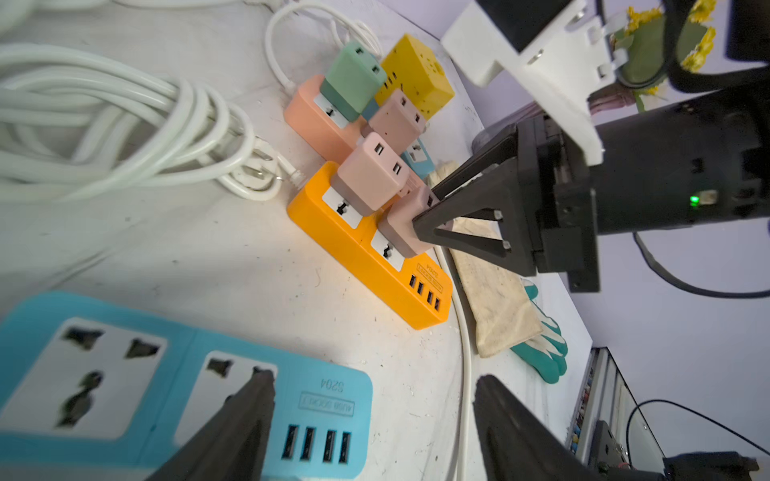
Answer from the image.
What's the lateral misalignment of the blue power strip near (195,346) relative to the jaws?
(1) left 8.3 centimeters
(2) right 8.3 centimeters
(1) left 8.3 centimeters
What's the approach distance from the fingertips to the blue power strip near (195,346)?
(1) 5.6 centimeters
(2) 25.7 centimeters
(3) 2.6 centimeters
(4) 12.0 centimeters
(3) 2.6 centimeters
